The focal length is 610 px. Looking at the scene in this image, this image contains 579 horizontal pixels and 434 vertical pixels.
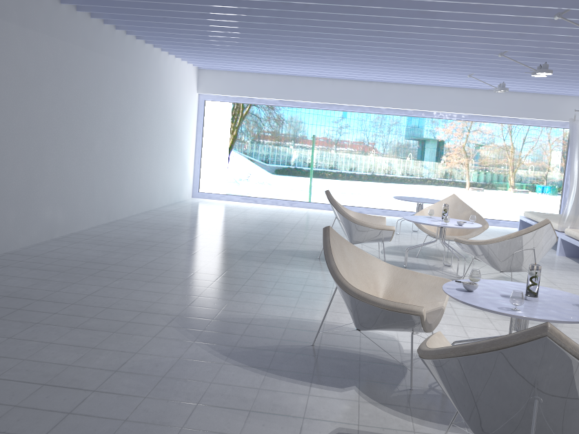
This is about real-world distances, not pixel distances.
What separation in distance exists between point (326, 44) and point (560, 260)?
4.13m

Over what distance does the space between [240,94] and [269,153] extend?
212 cm

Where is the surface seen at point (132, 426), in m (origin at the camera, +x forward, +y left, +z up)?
(2.61, 0.66, -0.89)

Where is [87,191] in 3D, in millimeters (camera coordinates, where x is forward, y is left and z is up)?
(7310, 2409, 309)

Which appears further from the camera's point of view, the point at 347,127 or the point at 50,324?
the point at 347,127

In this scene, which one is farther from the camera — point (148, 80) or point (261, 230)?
point (148, 80)

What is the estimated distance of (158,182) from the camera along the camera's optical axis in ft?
32.2

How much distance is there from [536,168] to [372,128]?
11.5 feet

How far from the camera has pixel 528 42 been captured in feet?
21.0

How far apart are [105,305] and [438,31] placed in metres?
4.20

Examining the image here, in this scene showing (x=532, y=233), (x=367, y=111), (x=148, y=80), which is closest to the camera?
(x=532, y=233)

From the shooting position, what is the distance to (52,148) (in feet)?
21.0

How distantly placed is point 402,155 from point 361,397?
1030 centimetres

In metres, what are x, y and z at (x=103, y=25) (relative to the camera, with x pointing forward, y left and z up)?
(7.28, 2.22, 2.28)

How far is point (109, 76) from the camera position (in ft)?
24.9

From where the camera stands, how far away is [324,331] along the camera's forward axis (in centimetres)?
412

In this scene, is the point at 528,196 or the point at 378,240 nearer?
the point at 378,240

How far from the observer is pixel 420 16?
5.51 m

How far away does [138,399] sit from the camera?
2867 millimetres

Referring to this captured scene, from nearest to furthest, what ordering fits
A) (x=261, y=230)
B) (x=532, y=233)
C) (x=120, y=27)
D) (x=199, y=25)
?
(x=532, y=233) < (x=199, y=25) < (x=120, y=27) < (x=261, y=230)

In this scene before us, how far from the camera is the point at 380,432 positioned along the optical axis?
8.96 feet

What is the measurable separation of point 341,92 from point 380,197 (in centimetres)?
284

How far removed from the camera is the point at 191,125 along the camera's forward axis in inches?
449
